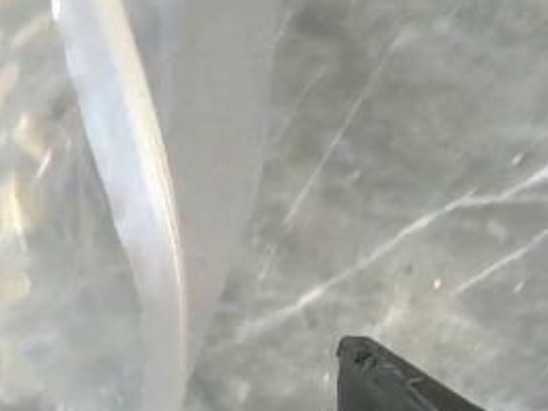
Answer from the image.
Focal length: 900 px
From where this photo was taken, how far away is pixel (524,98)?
Approx. 14.8 inches
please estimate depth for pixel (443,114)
Approx. 15.0 inches
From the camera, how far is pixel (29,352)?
Approx. 15.0 inches
